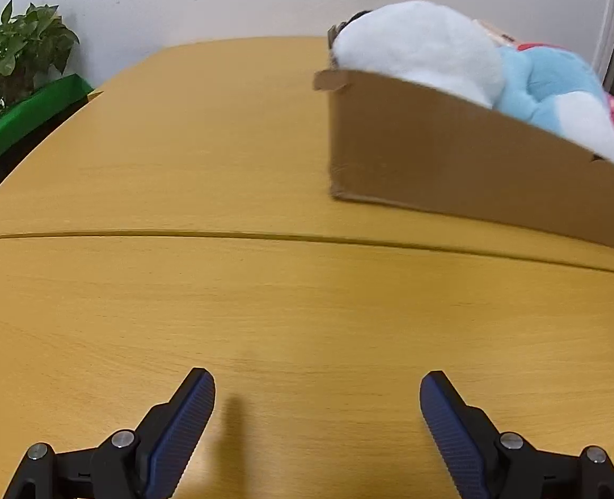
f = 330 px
spatial distance the surface at (547, 204) to the surface at (169, 135)	13in
the surface at (522, 125) vs the surface at (169, 135) nearer	The surface at (522, 125)
the surface at (353, 27) depth	7in
depth reading for the surface at (547, 204)	7in
deeper object, the surface at (551, 202) vs the surface at (540, 426)	The surface at (551, 202)
the surface at (461, 342) distance to camera	5in
